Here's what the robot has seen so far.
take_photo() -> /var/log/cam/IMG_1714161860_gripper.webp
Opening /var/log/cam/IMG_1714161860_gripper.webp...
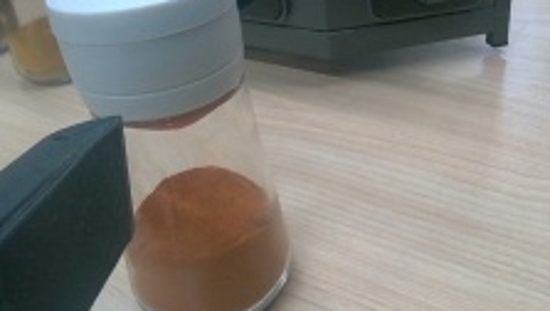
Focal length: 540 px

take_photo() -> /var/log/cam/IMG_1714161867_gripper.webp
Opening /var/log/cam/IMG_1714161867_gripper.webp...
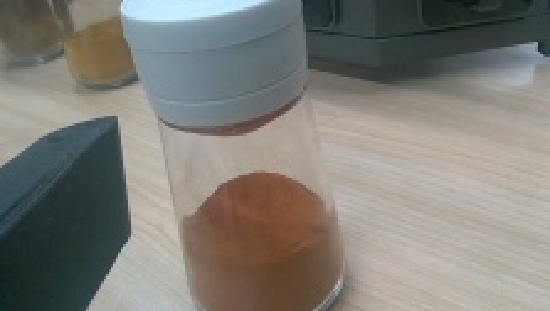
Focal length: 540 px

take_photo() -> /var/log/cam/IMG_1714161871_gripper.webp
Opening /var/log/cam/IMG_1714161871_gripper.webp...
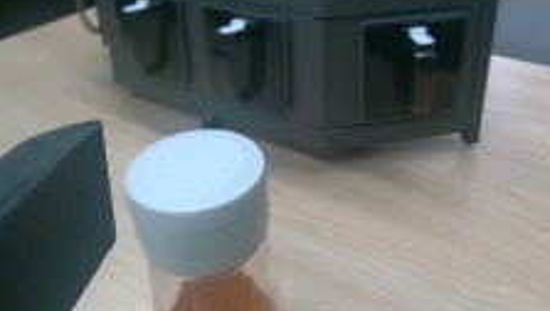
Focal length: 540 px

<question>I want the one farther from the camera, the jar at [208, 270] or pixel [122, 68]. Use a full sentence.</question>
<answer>In this photo, of the jar at [208, 270] and pixel [122, 68], the more distant one is pixel [122, 68].</answer>
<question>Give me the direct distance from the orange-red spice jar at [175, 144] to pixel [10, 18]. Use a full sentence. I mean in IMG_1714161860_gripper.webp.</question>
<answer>The actual distance between the orange-red spice jar at [175, 144] and pixel [10, 18] is close to 347 millimeters.</answer>
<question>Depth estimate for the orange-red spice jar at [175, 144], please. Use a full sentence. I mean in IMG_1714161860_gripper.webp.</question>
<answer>The distance from the camera to the orange-red spice jar at [175, 144] is 194 millimeters.</answer>
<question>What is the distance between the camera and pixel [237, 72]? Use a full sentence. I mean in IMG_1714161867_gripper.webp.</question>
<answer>The camera is separated from pixel [237, 72] by 176 millimeters.</answer>
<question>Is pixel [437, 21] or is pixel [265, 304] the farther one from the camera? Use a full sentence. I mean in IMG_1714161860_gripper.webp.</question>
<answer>Of pixel [437, 21] and pixel [265, 304], the more distant from the viewpoint is pixel [437, 21].</answer>
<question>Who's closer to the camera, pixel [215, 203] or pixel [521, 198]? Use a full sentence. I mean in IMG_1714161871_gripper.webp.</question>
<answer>Out of pixel [215, 203] and pixel [521, 198], closest to the camera is pixel [215, 203].</answer>
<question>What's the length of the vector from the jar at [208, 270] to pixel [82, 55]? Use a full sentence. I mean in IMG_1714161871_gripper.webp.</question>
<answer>The distance from the jar at [208, 270] to pixel [82, 55] is 596 millimeters.</answer>
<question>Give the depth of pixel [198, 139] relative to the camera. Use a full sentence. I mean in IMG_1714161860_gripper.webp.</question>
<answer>The estimated depth of pixel [198, 139] from the camera is 195 millimeters.</answer>
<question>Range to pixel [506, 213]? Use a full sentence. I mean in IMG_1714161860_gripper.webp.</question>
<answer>The depth of pixel [506, 213] is 272 millimeters.</answer>
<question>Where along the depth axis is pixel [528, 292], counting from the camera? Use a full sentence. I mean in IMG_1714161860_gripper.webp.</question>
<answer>Relative to the camera, pixel [528, 292] sits at a depth of 230 millimeters.</answer>
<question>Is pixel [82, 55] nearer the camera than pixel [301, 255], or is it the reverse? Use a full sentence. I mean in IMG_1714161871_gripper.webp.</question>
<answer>Of pixel [82, 55] and pixel [301, 255], the one in front from the camera's view is pixel [301, 255].</answer>
